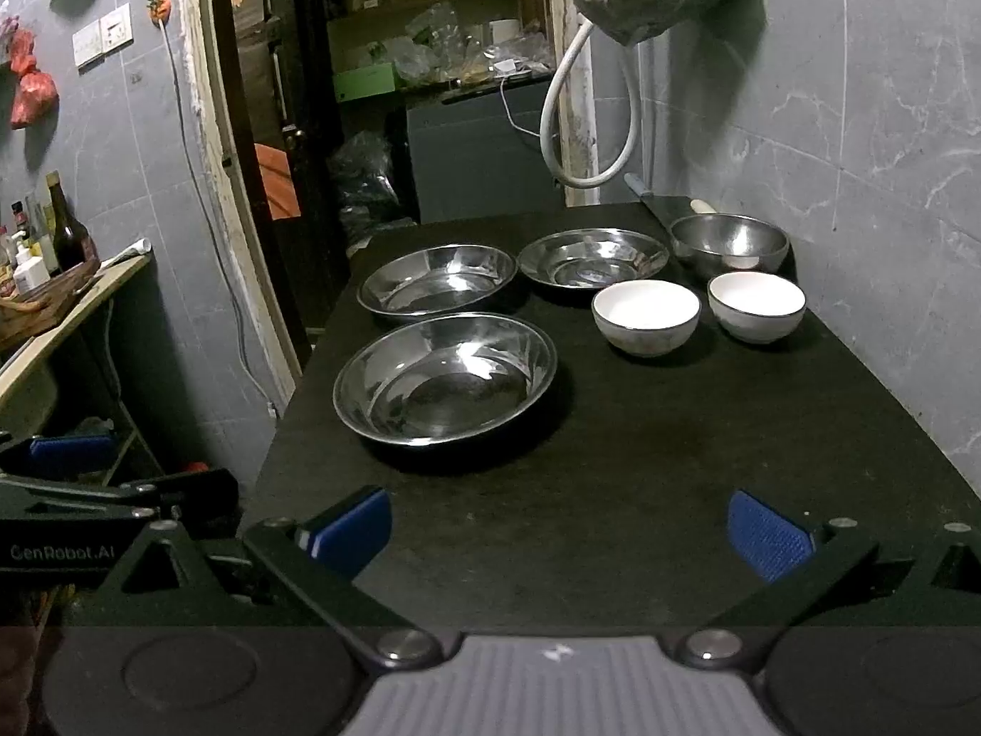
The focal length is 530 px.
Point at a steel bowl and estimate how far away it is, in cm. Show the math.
Pixel: (444, 378)
Endpoints: (334, 405), (555, 353)
Size in the image = sqrt((555 - 334)**2 + (405 - 353)**2) = 227 px
True size ~ 16.4 cm
Distance = focal length * true size / size in the image = 530 * 16.4 / 227 = 38.3 cm
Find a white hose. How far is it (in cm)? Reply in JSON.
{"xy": [610, 172], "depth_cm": 89.3}
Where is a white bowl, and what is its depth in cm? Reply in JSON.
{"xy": [642, 304], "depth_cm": 44.4}
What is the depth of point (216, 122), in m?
0.797
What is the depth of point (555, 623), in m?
0.236
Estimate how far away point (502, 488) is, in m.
0.316
